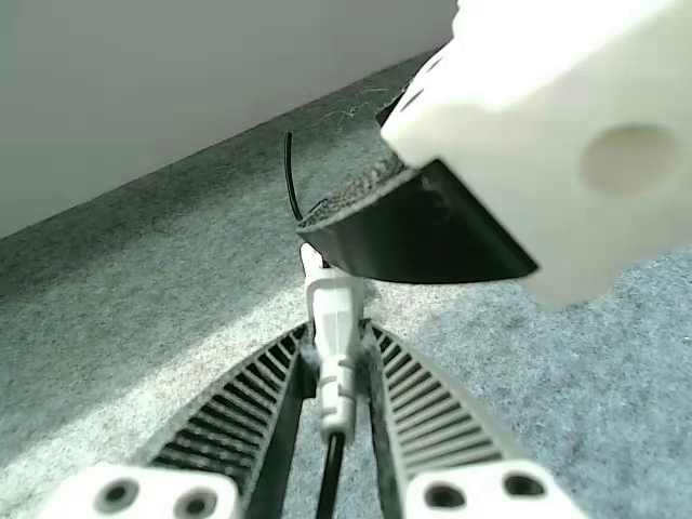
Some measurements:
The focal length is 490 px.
So how far away from us is the white two-prong plug seen at (333,308) in this picture?
A: 135 millimetres
B: 68 millimetres

A

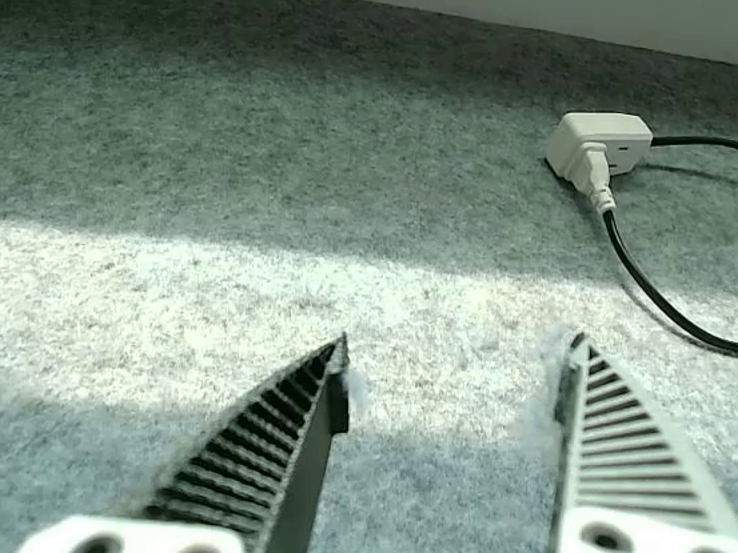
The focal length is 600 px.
So how far away from us is the two-prong plug seen at (597,169) in this picture?
A: 496 millimetres
B: 98 millimetres
C: 168 millimetres
D: 289 millimetres

D

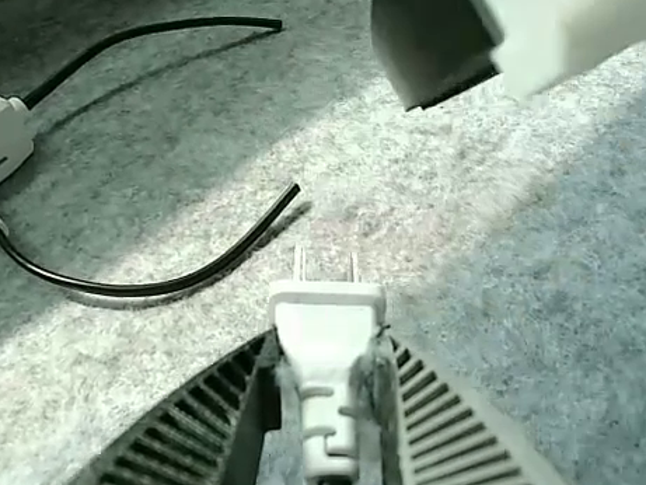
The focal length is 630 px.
So how far away from us is the white two-prong plug seen at (323,316) in this picture?
A: 133 millimetres
B: 64 millimetres

A

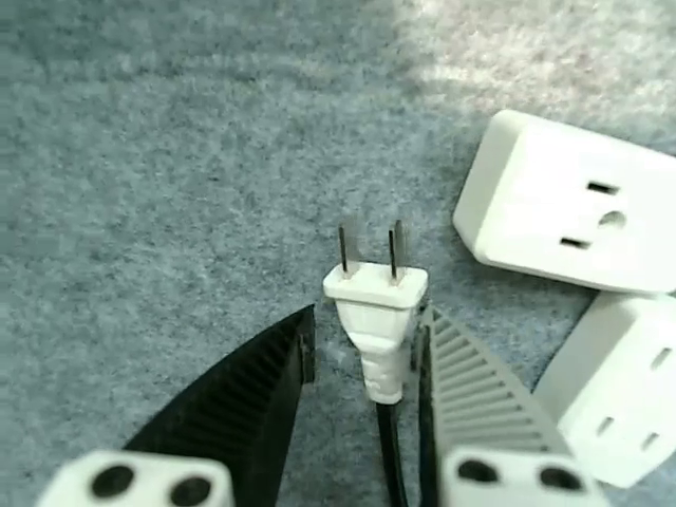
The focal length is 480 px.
So how far away from us is point (196,41) in this picture?
A: 62 millimetres
B: 116 millimetres

B

